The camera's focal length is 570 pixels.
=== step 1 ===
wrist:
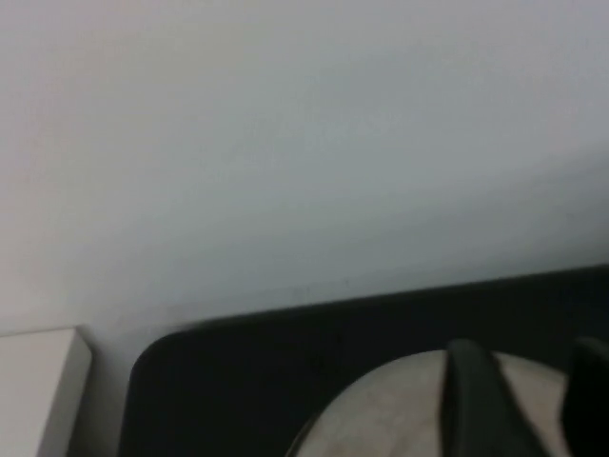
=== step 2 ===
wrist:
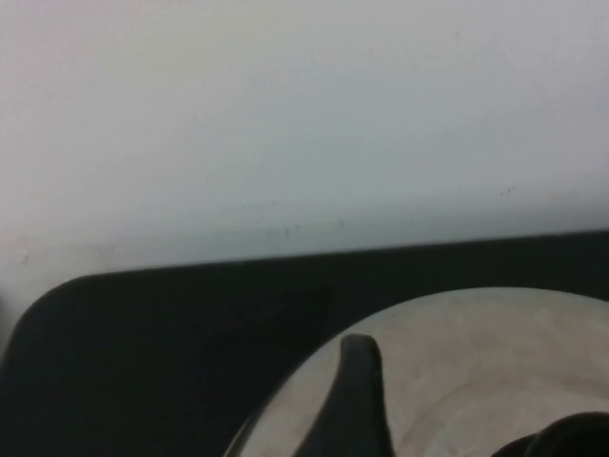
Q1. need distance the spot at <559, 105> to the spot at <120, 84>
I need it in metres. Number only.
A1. 0.211

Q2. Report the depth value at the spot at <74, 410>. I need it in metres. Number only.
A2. 0.253

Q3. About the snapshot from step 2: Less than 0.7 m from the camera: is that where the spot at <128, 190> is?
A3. Yes

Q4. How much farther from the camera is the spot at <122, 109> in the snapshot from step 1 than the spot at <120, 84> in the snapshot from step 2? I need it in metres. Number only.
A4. 0.076

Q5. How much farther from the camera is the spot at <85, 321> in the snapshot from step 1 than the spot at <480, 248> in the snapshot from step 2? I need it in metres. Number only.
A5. 0.160

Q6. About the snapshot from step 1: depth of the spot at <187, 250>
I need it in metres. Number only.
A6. 0.419

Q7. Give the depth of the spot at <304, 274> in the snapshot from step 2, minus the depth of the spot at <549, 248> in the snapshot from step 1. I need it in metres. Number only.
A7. -0.139

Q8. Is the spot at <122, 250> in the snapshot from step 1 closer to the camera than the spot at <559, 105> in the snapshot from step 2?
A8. No

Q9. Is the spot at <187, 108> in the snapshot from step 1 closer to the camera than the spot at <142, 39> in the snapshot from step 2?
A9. No

